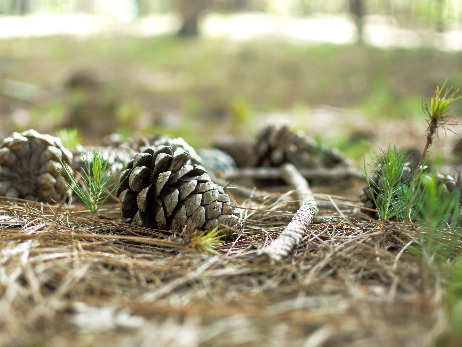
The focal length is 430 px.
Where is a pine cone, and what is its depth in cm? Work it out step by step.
Position in the image: (174, 193)
Edge pixels: (122, 172), (242, 222)
Span in pixels = sqrt((242 - 122)^2 + (222 - 172)^2) = 130 px
Real span ≈ 9.3 cm
Depth = focal length * real span / span in pixels = 430 * 9.3 / 130 = 30.8 cm
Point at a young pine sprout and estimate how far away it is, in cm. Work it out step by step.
Position in the image: (437, 116)
Edge pixels: (421, 166), (445, 81)
Span in pixels = sqrt((445 - 421)^2 + (166 - 81)^2) = 88 px
Real span ≈ 6.0 cm
Depth = focal length * real span / span in pixels = 430 * 6.0 / 88 = 29.3 cm
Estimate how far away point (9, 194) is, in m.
0.367
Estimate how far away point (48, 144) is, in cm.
36.9
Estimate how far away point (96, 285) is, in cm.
23.7
